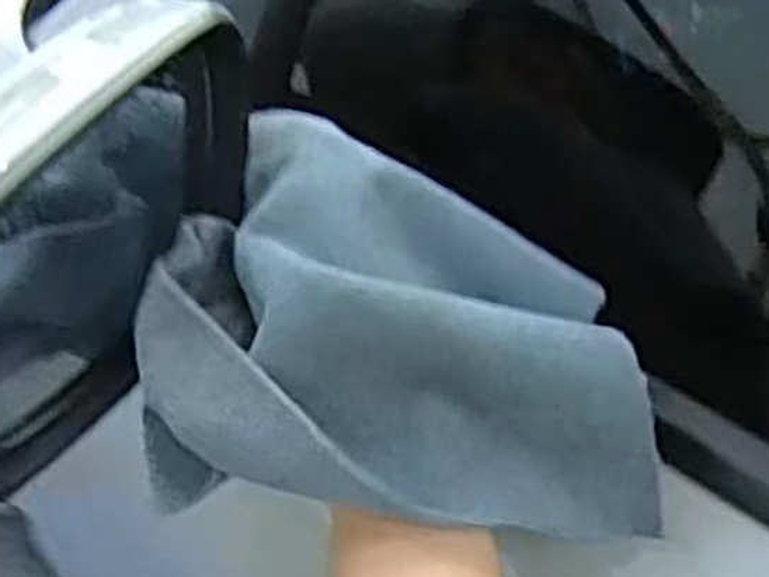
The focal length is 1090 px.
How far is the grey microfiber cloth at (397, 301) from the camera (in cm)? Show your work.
Opposite edges: (134, 351), (636, 354)
Real span ≈ 20.9 cm
Apparent span = sqrt((636 - 134)^2 + (354 - 351)^2) = 502 px
Depth = focal length * real span / apparent span = 1090 * 20.9 / 502 = 45.4 cm
